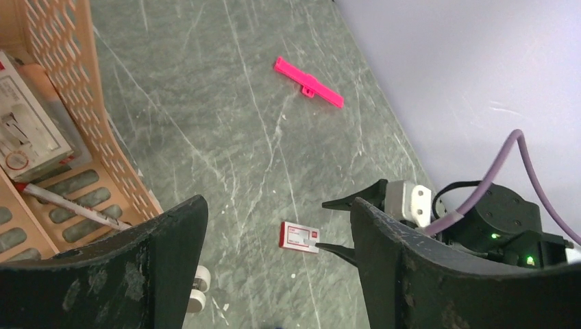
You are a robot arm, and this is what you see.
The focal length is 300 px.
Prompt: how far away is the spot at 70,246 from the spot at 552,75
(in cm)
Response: 81.3 cm

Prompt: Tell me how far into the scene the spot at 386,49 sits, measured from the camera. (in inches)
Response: 29.6 in

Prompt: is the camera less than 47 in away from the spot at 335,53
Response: yes

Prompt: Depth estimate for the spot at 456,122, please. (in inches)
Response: 27.8 in

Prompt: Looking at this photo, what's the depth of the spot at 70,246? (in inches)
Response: 11.8 in

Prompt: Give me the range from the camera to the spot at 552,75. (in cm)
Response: 55.9 cm

